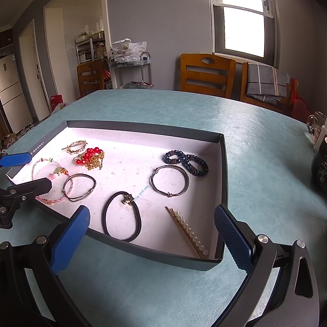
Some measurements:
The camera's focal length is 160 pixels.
<question>I'm trying to figure out if the surface at x=217, y=72 or the white floor near x=197, y=202 is closer to the camera. Which?
a: the white floor near x=197, y=202 b: the surface at x=217, y=72</question>
<answer>a</answer>
<question>The surface at x=165, y=165 closer than 10 cm to the lens?
a: No b: Yes</question>
<answer>a</answer>
<question>I need to know: is the surface at x=77, y=137 over 14 cm from the camera?
a: No b: Yes</question>
<answer>b</answer>
<question>How far does the pearl hairpin near x=190, y=234 lie from the point of view of this shot?
a: 14 cm b: 4 cm c: 25 cm d: 7 cm</question>
<answer>a</answer>
<question>What's the depth to the surface at x=94, y=228?
a: 3 cm b: 14 cm c: 30 cm d: 7 cm</question>
<answer>b</answer>
<question>Depth to the surface at x=102, y=82, please.
a: 83 cm b: 131 cm</question>
<answer>b</answer>
<question>What depth does the camera see the surface at x=63, y=63 at?
a: 278 cm b: 159 cm</question>
<answer>b</answer>
